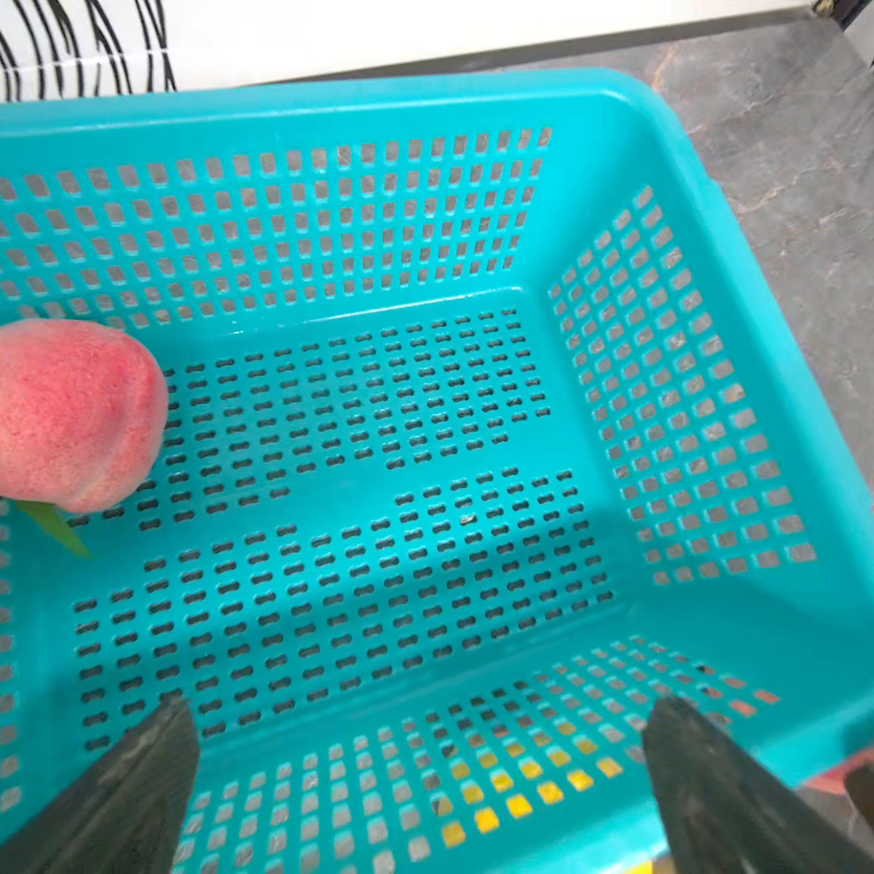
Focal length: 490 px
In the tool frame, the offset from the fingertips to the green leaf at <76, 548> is 15.7 centimetres to the left, 5.4 centimetres down and 11.8 centimetres forward.
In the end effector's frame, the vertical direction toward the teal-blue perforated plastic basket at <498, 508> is down.
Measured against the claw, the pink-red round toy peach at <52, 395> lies left.
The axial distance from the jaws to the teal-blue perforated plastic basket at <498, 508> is 15.7 centimetres.
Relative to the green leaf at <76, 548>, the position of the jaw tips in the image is lower.
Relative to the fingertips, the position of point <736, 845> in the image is lower.
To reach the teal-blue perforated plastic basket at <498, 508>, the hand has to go right.
